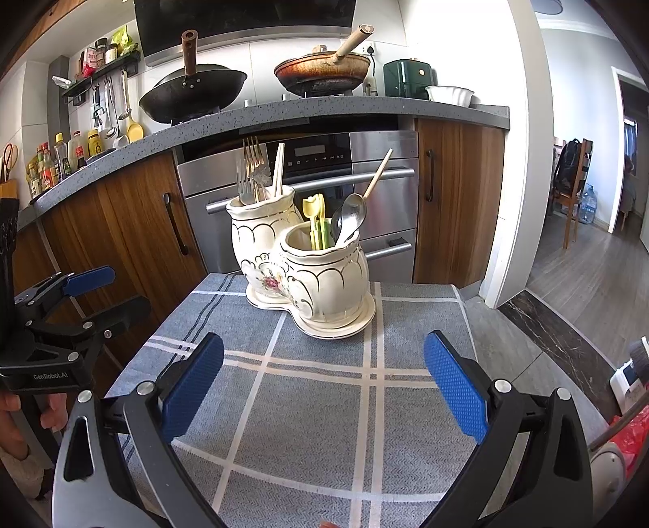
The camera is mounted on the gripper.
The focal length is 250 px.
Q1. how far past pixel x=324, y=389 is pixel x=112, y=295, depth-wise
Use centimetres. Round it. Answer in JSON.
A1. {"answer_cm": 28}

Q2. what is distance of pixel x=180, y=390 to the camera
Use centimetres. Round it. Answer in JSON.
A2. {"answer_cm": 7}

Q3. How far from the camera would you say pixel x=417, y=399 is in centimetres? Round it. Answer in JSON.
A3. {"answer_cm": 20}

